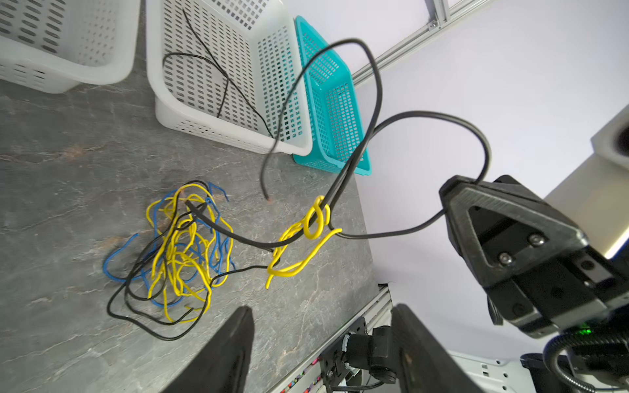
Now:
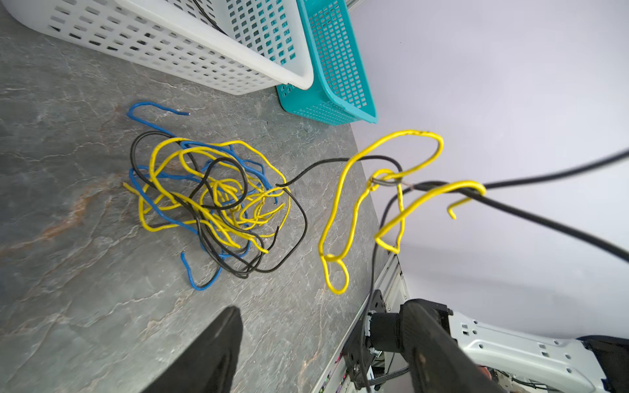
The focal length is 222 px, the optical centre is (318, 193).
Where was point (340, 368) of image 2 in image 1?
[315, 370]
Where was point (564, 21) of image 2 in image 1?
[526, 109]
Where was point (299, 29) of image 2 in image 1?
[306, 116]
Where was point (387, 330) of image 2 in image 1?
[361, 349]
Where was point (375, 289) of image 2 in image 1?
[360, 316]
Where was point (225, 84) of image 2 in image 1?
[253, 149]
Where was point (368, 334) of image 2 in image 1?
[344, 350]
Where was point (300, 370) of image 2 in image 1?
[280, 355]
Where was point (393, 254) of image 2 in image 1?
[385, 291]
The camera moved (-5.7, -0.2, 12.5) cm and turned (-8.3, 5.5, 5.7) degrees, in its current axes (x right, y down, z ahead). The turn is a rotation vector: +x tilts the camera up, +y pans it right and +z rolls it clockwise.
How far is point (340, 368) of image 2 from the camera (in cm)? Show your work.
Same point in image 1: (315, 370)
Lens distortion: small, but non-square pixels can throw off triangulation
Depth ~ 35.6 cm
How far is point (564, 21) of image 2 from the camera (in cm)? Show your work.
Same point in image 1: (526, 109)
Lens distortion: small, but non-square pixels can throw off triangulation
Depth ~ 47.4 cm
